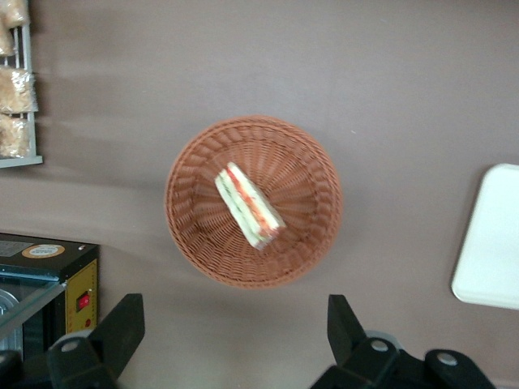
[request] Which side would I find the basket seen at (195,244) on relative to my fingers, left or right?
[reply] Left.
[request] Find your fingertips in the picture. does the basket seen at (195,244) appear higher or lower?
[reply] In the picture, the basket seen at (195,244) appears higher than the fingertips.
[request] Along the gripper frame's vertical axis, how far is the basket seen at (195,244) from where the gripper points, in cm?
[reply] You'd move 9.3 centimetres down.
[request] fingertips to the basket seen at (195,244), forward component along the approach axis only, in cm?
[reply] It's 38.4 centimetres.
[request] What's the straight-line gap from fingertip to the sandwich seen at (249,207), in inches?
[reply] 12.4 inches away.
